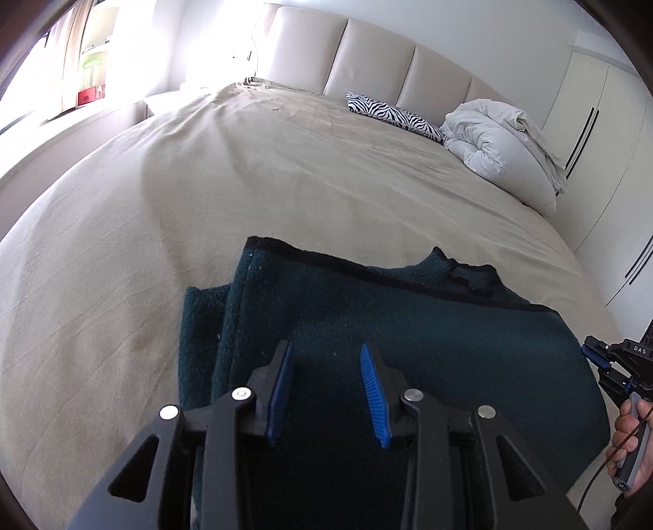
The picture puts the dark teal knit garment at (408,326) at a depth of sixteen centimetres.
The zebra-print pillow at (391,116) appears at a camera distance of one hundred eight centimetres.
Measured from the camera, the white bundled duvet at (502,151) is seventy-four centimetres away.
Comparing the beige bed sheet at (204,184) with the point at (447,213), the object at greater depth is the point at (447,213).
